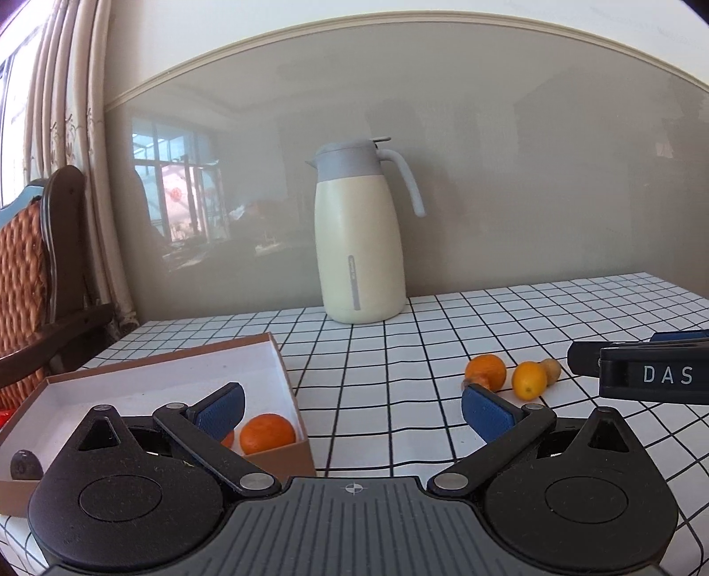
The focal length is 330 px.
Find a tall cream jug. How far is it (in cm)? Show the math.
Position in the image: (358, 240)
Endpoints: (362, 139), (378, 321)
Apparent span = √((378 − 362)² + (321 − 139)²) = 183 px
True span ≈ 26.8 cm
Distance = focal length × true span ÷ apparent span = 330 × 26.8 ÷ 183 = 48.3 cm
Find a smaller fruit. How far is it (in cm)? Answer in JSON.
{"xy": [552, 368], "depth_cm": 26.9}
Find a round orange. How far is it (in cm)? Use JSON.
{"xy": [486, 367], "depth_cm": 27.6}
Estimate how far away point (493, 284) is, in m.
0.598
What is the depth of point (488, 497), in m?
0.053
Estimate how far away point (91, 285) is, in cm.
59.3
